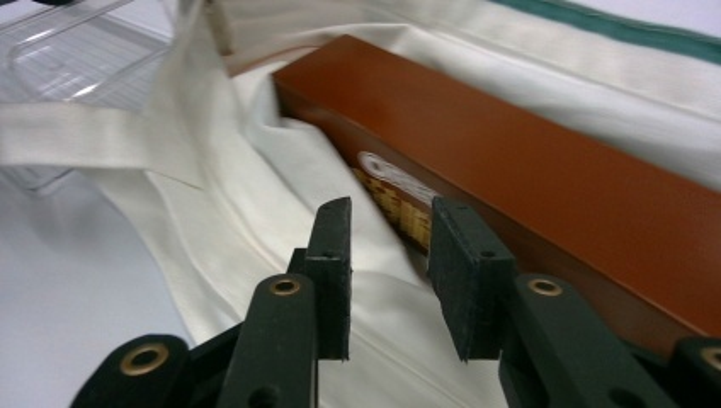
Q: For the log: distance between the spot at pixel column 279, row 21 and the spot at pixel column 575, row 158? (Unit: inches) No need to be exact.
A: 6 inches.
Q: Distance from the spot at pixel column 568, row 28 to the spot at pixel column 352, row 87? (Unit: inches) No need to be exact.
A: 4 inches.
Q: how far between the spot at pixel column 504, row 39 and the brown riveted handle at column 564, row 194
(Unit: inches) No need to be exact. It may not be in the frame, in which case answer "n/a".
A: n/a
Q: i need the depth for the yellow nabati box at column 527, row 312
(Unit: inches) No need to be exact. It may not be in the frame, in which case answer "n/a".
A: n/a
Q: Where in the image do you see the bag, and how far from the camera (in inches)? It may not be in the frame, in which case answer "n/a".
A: column 254, row 211, 7 inches
